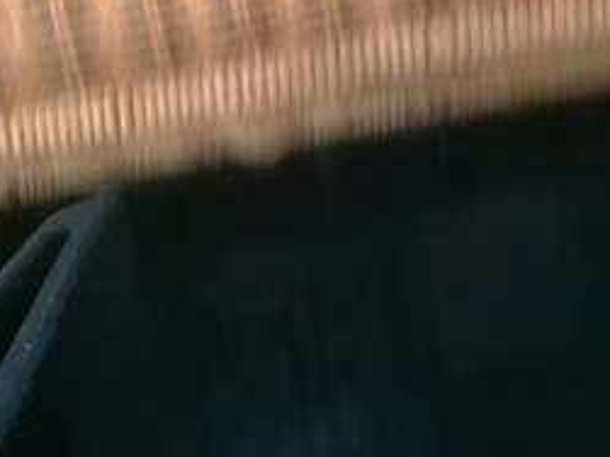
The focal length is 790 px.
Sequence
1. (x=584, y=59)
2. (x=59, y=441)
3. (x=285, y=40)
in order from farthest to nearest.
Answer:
1. (x=285, y=40)
2. (x=584, y=59)
3. (x=59, y=441)

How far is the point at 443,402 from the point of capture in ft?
0.745

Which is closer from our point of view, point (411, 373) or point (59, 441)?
point (59, 441)

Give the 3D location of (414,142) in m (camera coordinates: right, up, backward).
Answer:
(0.034, 0.027, -0.245)

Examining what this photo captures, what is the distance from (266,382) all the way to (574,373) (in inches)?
3.55

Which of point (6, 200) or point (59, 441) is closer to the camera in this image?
point (59, 441)

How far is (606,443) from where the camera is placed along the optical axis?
0.221m

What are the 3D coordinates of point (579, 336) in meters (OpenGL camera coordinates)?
(0.080, -0.031, -0.223)

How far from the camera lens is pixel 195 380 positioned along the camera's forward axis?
0.774 ft

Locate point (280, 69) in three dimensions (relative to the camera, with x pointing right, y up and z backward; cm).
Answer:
(-0.5, 3.7, -18.8)

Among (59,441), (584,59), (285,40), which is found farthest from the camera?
(285,40)

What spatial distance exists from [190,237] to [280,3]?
0.079m

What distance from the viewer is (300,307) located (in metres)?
0.233

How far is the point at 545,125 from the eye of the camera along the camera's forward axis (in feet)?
0.781

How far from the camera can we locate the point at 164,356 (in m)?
0.237

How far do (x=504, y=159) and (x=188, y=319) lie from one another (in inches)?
4.18

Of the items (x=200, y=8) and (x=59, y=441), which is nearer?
(x=59, y=441)

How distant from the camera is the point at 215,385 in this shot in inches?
9.26

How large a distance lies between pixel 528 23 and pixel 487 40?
0.011 metres

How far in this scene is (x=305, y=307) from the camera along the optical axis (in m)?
0.233

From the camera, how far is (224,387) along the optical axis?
0.770 feet

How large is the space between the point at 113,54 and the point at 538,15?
0.448 feet

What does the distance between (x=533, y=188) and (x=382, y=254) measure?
0.049 m
